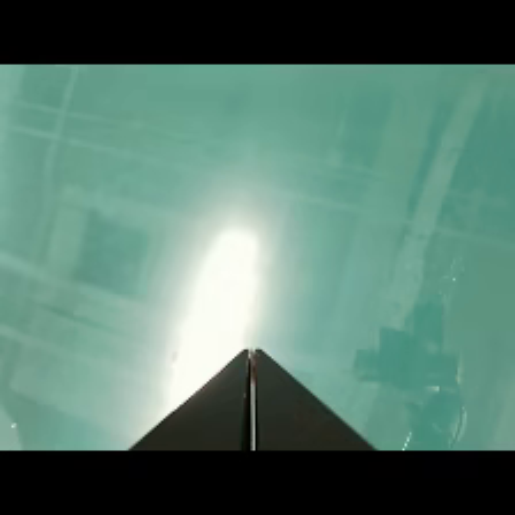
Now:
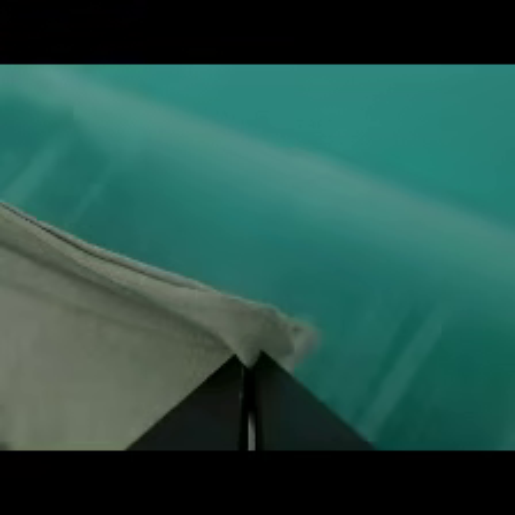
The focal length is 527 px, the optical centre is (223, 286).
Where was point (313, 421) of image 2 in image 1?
on the gripper
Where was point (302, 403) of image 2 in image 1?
on the gripper
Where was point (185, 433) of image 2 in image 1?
on the gripper
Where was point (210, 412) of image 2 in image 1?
on the gripper
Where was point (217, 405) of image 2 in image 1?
on the gripper
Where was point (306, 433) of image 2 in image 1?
on the gripper
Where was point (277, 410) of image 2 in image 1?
on the gripper
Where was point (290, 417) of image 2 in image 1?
on the gripper
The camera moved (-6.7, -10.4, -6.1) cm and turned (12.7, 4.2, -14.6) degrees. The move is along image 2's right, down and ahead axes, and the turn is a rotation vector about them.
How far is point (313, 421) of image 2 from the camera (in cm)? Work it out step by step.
Match in image 1: it moves with the camera, so can't triangulate
Depth ~ 11.7 cm
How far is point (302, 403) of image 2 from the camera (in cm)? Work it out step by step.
Match in image 1: it moves with the camera, so can't triangulate
Depth ~ 12.8 cm
